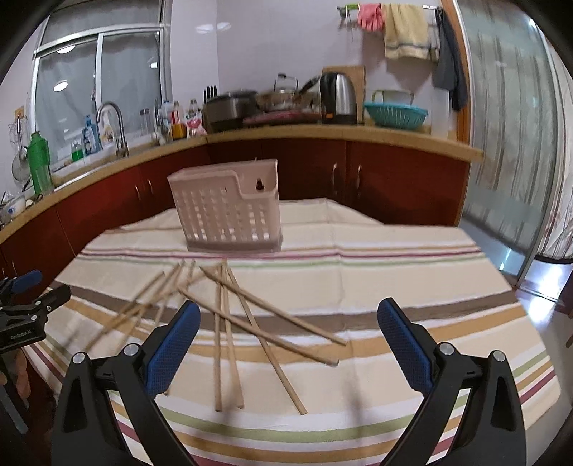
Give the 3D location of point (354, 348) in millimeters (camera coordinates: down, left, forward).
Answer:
(115, -71, 209)

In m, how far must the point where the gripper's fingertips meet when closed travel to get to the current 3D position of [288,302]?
0.154

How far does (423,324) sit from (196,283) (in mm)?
326

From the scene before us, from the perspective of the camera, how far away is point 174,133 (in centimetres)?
114.3

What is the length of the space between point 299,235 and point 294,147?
0.436 m

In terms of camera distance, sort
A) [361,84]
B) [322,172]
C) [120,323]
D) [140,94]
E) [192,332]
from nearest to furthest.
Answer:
[192,332]
[120,323]
[322,172]
[361,84]
[140,94]

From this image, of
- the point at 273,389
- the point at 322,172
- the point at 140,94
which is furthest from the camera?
the point at 140,94

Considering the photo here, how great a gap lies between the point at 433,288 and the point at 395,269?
2.77 inches

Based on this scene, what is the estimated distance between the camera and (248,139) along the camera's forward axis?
82.1 centimetres

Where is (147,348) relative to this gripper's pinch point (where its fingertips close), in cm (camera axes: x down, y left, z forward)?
(0.7, 5.8, -6.1)

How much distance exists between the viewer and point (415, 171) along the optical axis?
52.4 centimetres

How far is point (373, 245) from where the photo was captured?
0.373 metres

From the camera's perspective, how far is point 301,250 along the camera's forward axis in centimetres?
37.6

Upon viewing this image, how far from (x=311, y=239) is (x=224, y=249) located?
158 mm

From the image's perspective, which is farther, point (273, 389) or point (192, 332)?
point (273, 389)

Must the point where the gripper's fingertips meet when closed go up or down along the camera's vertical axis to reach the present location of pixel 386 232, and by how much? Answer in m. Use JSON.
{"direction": "up", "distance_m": 0.056}

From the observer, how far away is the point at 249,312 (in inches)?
10.40

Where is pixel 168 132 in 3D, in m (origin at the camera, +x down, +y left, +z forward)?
(-0.699, 0.761, 1.128)

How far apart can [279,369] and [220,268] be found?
0.199 meters

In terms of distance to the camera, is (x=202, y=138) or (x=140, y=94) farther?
(x=140, y=94)

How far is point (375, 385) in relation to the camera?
6.64 inches

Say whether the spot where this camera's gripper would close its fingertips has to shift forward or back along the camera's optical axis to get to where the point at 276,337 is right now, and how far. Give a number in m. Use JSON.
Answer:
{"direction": "forward", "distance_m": 0.100}

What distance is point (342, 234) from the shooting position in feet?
1.329

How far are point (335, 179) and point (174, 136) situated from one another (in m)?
1.103

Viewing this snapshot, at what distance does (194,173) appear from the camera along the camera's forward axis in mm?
367

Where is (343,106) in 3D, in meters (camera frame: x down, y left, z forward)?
(-0.511, -0.212, 0.699)
